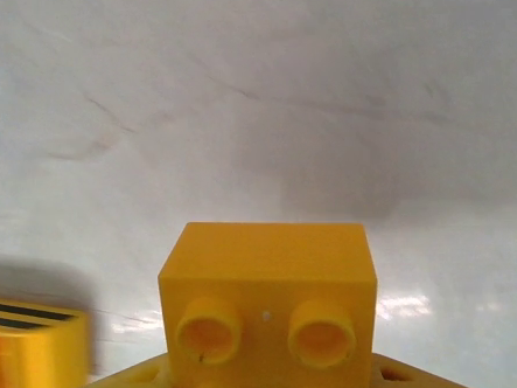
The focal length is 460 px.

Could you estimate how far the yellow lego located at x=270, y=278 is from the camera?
64 mm
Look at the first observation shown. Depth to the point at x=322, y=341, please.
65 mm
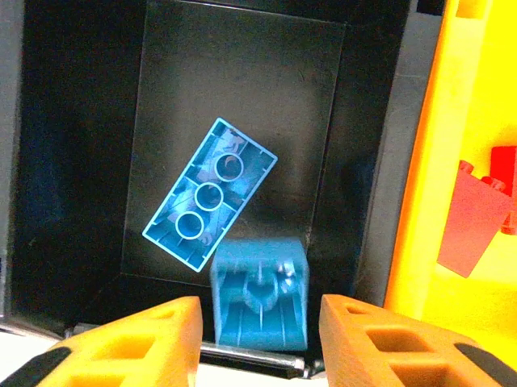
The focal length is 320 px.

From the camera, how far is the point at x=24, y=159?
94 mm
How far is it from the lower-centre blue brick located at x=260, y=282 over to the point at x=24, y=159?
92 mm
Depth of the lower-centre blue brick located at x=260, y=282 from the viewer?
129 mm
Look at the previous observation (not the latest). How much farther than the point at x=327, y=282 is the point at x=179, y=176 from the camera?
80 mm
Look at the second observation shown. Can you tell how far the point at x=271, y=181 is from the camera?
164 mm
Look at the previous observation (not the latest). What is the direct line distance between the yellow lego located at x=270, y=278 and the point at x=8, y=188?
127 mm
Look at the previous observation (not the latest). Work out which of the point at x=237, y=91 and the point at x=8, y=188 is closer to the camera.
the point at x=237, y=91
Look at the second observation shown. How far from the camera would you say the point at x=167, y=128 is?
162 mm
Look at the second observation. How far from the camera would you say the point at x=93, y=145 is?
130 mm
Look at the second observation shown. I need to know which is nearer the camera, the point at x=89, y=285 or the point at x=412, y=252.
the point at x=412, y=252
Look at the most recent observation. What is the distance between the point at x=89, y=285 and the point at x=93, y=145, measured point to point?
63 mm
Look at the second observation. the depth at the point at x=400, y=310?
89 mm
